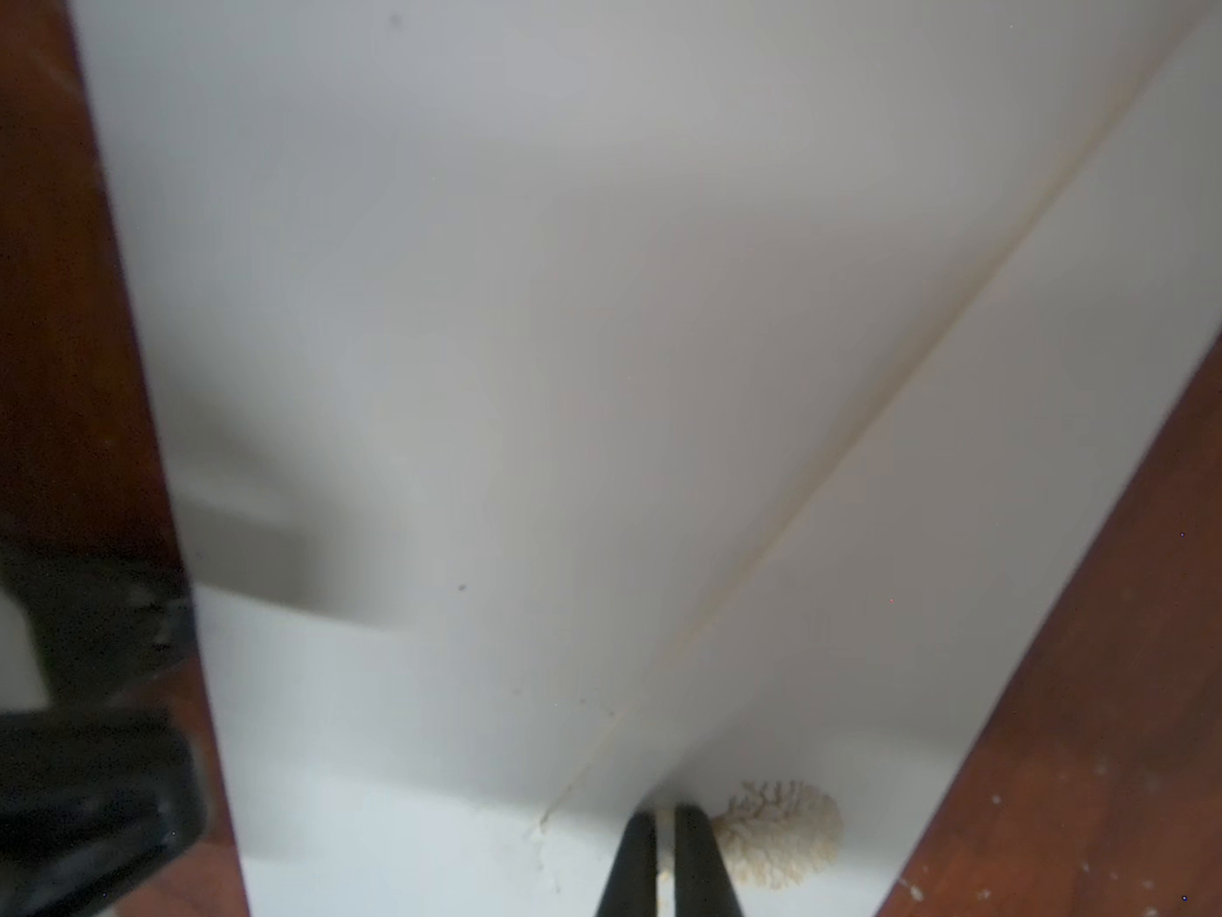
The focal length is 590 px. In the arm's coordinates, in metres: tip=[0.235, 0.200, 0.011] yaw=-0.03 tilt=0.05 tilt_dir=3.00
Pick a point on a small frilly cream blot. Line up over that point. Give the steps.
Small frilly cream blot: at (786, 830)
Where the gripper would land: (657, 837)
Gap right in the picture ≈ 0.020 m
Gap up in the picture ≈ 0.004 m
Picture right, in the arm's axes = (cos(yaw), sin(yaw)) = (cos(-0.03), sin(-0.03)) = (1.000, -0.030)
Picture up, in the arm's axes = (-sin(yaw), cos(yaw)) = (0.030, 1.000)
Move = gap right × picture right + gap up × picture up = 0.020 × (1.000, -0.030) + 0.004 × (0.030, 1.000) = (0.020, 0.003) m
Target = tip + move = (0.235, 0.200) + (0.020, 0.003) = (0.255, 0.203) m
Distance to move = √(0.020² + 0.003²) = 0.02022 m
Lined up to begin with (within 0.02 m)? 0.02022 ≥ 0.02, so no
